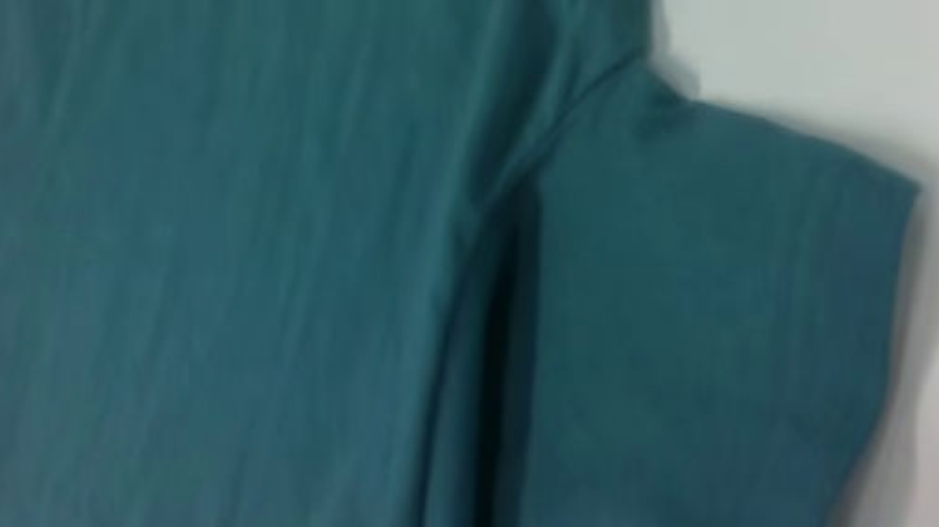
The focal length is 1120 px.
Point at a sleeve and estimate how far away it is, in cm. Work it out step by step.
Pixel: (695, 372)
Edge pixels: (516, 305), (887, 357)
Size in the image = sqrt((887 - 516)^2 + (357 - 305)^2) = 375 px
Actual size ≈ 8.9 cm
Depth = focal length * actual size / size in the image = 1120 * 8.9 / 375 = 26.6 cm
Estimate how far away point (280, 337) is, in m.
0.326
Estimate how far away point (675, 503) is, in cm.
24.2
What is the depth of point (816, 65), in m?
0.263
